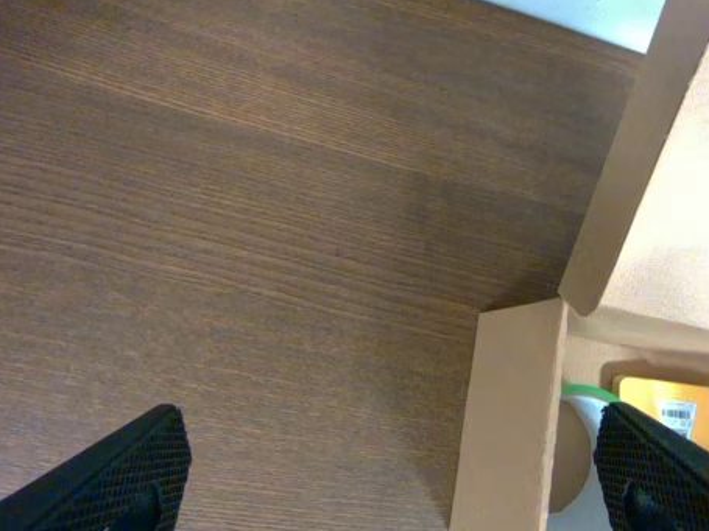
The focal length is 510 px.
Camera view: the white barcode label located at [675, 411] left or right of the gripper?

Right.

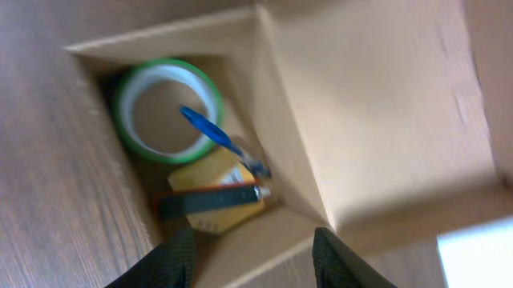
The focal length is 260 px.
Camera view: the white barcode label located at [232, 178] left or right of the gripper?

Left.

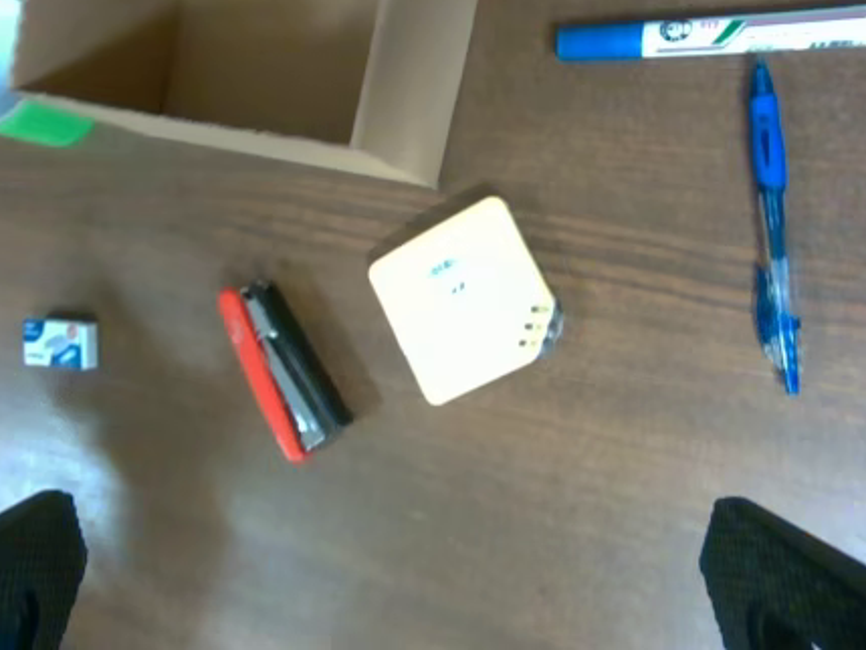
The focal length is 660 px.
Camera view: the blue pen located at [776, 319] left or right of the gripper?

Right.

